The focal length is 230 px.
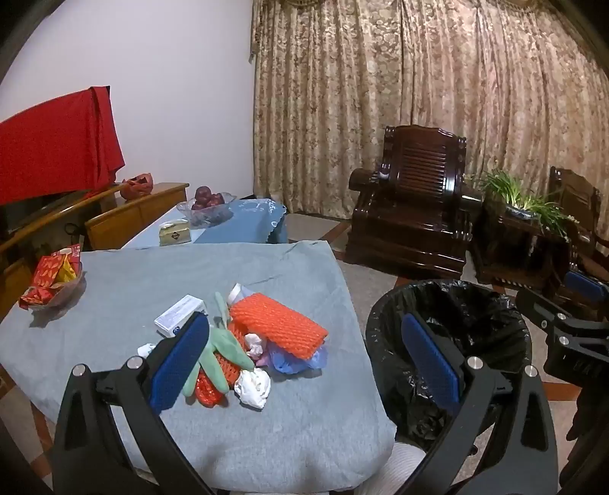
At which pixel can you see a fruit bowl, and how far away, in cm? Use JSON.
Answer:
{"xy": [208, 203], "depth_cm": 91.2}

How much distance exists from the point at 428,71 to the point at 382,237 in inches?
61.29

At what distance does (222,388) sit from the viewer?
24.5 centimetres

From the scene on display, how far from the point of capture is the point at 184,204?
3.008 feet

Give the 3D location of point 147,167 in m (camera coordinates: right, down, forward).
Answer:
(-1.312, -0.682, 1.513)

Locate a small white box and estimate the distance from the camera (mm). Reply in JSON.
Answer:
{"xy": [179, 313], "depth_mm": 397}

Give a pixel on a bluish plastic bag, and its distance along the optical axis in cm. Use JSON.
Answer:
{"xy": [293, 360], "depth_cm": 30.6}

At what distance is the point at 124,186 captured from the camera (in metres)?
1.152

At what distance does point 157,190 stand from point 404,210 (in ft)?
5.824

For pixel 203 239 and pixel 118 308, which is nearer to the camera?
pixel 118 308

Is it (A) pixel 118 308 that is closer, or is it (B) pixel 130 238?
(A) pixel 118 308

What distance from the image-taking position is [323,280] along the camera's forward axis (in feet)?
1.777

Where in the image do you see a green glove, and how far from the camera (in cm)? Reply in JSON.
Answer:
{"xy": [219, 340], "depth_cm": 30.2}

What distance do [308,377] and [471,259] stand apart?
1.880m

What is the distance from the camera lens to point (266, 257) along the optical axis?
65.1 cm

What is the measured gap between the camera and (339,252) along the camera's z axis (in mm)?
1775

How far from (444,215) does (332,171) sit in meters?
1.223

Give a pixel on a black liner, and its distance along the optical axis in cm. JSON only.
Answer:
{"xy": [449, 327], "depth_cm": 47.6}

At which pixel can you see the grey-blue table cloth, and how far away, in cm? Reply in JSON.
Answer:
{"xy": [190, 274], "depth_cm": 58.0}

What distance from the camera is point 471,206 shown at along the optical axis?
1.059 m

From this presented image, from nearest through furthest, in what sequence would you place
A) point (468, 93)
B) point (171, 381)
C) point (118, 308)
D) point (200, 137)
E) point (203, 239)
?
point (171, 381), point (118, 308), point (203, 239), point (468, 93), point (200, 137)

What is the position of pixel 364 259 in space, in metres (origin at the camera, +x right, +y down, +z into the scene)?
(0.397, 0.066, 1.576)

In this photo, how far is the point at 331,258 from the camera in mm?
616
